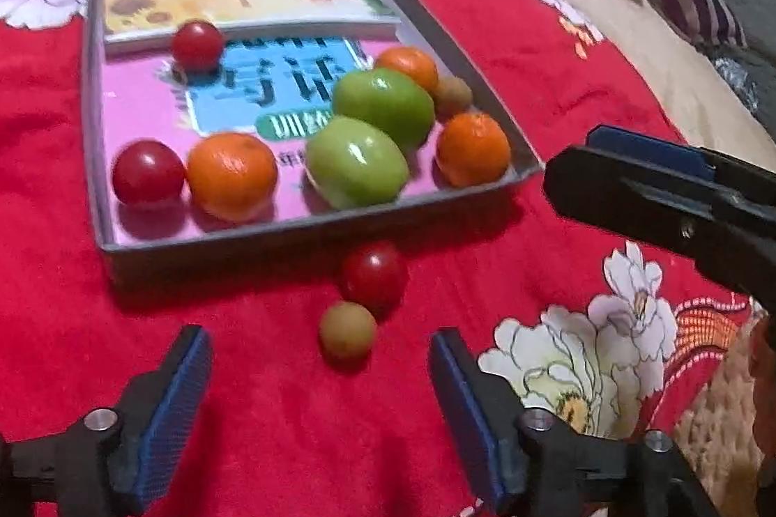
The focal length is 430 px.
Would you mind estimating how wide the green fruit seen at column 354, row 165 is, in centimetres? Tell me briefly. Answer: Just about 3.9 centimeters.
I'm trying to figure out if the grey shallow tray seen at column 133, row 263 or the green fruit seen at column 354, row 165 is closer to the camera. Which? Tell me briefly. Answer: The grey shallow tray, it seems.
